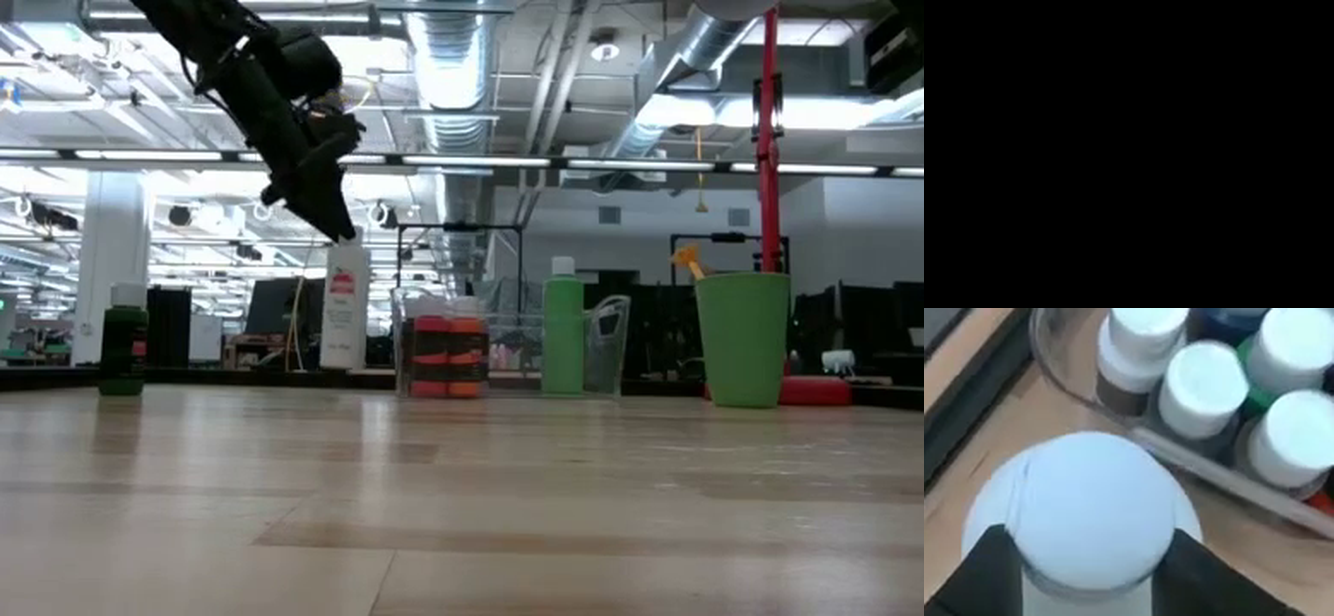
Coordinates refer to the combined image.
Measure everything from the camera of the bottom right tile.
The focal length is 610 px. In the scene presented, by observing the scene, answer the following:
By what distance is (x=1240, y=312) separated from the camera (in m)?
0.225

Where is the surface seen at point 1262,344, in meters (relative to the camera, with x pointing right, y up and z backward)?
(0.043, 0.039, -0.205)

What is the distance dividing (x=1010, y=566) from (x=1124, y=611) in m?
0.036

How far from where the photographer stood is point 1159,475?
10.4 cm

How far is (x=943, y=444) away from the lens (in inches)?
11.12

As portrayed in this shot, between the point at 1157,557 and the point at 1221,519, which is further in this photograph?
the point at 1221,519

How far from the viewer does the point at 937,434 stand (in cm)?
28.4

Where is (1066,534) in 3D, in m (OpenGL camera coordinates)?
(-0.010, -0.011, -0.095)

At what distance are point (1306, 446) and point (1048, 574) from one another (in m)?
0.120

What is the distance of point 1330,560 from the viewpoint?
0.290 meters

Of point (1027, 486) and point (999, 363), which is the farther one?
point (999, 363)

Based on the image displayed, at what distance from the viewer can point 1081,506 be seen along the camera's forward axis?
9.8 centimetres

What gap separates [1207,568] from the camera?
0.298ft

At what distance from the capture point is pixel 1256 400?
0.212m

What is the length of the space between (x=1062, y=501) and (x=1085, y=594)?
0.050 ft

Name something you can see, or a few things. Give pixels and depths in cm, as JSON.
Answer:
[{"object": "tall white bottle", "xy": [1079, 499], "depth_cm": 9.8}]

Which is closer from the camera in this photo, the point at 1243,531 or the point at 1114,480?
the point at 1114,480

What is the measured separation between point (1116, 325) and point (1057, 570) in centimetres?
13.0
